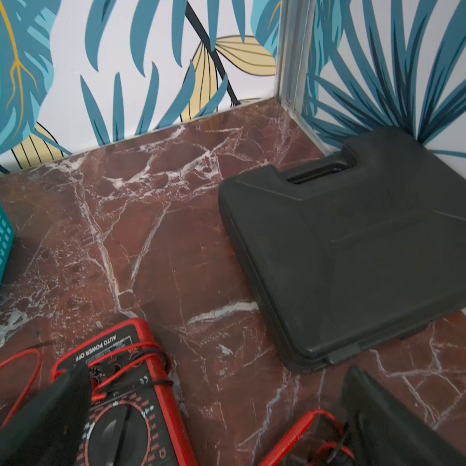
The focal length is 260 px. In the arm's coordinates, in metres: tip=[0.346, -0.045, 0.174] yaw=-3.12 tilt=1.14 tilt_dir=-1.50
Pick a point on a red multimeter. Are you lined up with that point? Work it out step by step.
Red multimeter: at (116, 433)
Spot straight below the gripper: (232, 423)
Gap right in the image ≈ -0.083 m
Gap up in the image ≈ -0.009 m
Image right, in the arm's axes = (cos(yaw), sin(yaw)) = (cos(-3.12), sin(-3.12)) = (-1.000, -0.022)
Image up, in the arm's axes = (-sin(yaw), cos(yaw)) = (0.022, -1.000)
Move = gap right · image right + gap up · image up = -0.083 · (-1.000, -0.022) + (-0.009) · (0.022, -1.000) = (0.083, 0.011) m
Target = tip + move = (0.346, -0.045) + (0.083, 0.011) = (0.429, -0.034) m
Distance to move = √(0.083² + 0.011²) = 0.084 m
Lined up (within 0.02 m)? 0.084 ≥ 0.02, so no
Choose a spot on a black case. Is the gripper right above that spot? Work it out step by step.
Black case: at (378, 249)
Spot straight below the gripper: (232, 423)
Gap right in the image ≈ 0.131 m
Gap up in the image ≈ 0.109 m
Image right, in the arm's axes = (cos(yaw), sin(yaw)) = (cos(-3.12), sin(-3.12)) = (-1.000, -0.022)
Image up, in the arm's axes = (-sin(yaw), cos(yaw)) = (0.022, -1.000)
Move = gap right · image right + gap up · image up = 0.131 · (-1.000, -0.022) + 0.109 · (0.022, -1.000) = (-0.129, -0.112) m
Target = tip + move = (0.346, -0.045) + (-0.129, -0.112) = (0.217, -0.157) m
Distance to move = √((-0.129)² + (-0.112)²) = 0.171 m
Lined up (within 0.02 m)? 0.171 ≥ 0.02, so no
